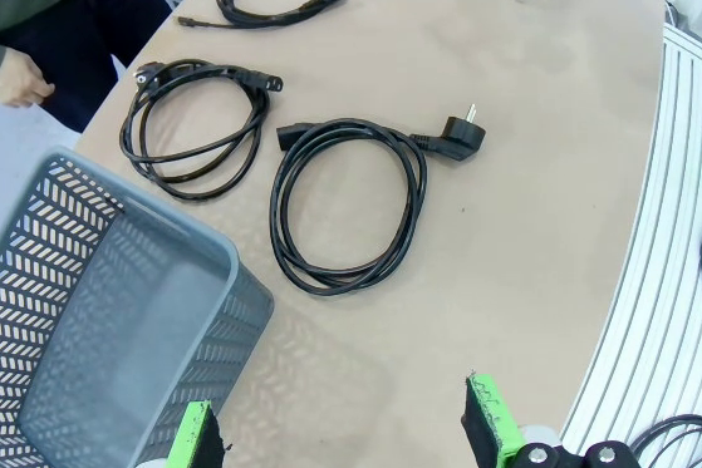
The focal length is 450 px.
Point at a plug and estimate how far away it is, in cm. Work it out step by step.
Position in the image: (460, 139)
Opposite edges: (445, 125), (461, 159)
Apparent span = √((461 − 445)² + (159 − 125)²) = 38 px
Actual span ≈ 3.4 cm
Depth = focal length × actual span / apparent span = 450 × 3.4 / 38 = 40.3 cm
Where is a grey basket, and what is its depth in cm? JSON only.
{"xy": [117, 313], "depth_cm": 41.3}
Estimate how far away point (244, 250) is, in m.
0.415
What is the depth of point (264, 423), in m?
0.373
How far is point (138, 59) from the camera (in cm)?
49.7
